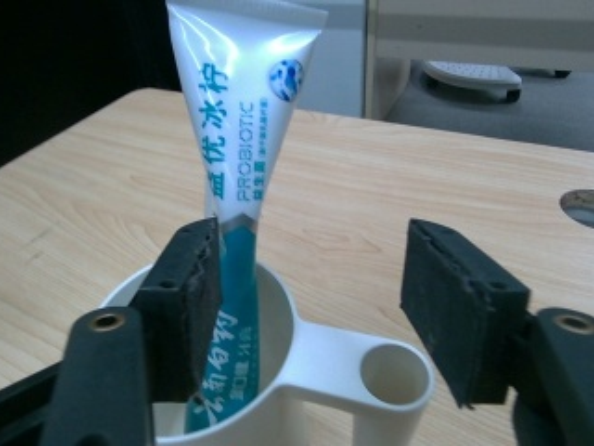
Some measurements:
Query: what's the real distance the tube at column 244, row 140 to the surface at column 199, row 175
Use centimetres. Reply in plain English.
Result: The estimated distance from the surface at column 199, row 175 to the tube at column 244, row 140 is 30.3 cm.
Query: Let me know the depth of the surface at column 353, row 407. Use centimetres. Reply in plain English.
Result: The surface at column 353, row 407 appears at a camera distance of 11.6 cm.
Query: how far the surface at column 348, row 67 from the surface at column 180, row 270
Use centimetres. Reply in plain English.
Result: The surface at column 348, row 67 and the surface at column 180, row 270 are 140.4 cm apart.
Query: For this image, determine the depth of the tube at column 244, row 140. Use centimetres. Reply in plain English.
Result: The camera sees the tube at column 244, row 140 at a depth of 9.6 cm.
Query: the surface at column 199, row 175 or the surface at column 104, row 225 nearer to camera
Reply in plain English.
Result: In the depth comparison of the surface at column 199, row 175 and the surface at column 104, row 225, the closer one is the surface at column 104, row 225.
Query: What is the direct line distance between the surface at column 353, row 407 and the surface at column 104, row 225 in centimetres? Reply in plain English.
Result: The direct distance between the surface at column 353, row 407 and the surface at column 104, row 225 works out to 28.8 cm.
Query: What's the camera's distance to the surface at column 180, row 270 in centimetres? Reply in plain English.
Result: The surface at column 180, row 270 lies at roughly 7.6 cm from the camera.
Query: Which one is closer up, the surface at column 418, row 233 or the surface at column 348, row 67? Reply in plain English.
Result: Looking at the surface at column 418, row 233 and the surface at column 348, row 67, what sits nearer the lens is the surface at column 418, row 233.
